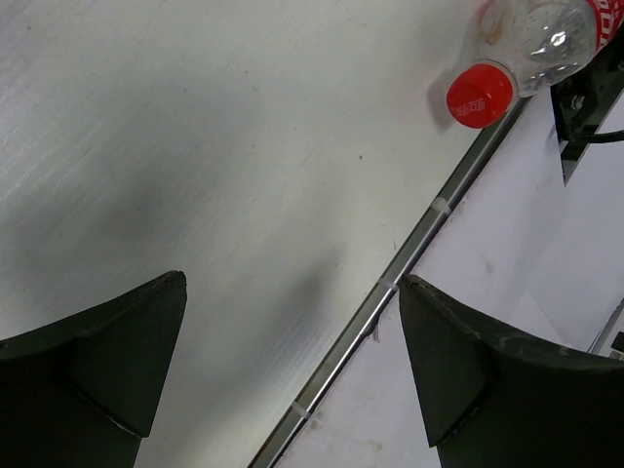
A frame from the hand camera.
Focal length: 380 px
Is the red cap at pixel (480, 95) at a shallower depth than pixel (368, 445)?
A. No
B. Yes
B
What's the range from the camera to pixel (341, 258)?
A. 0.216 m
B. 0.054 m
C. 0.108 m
A
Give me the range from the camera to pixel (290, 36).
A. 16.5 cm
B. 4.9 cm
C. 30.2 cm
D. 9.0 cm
A
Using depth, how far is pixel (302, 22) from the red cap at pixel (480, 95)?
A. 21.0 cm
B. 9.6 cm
B
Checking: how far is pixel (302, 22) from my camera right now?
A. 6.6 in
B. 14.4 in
A
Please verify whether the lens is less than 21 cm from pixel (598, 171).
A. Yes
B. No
B
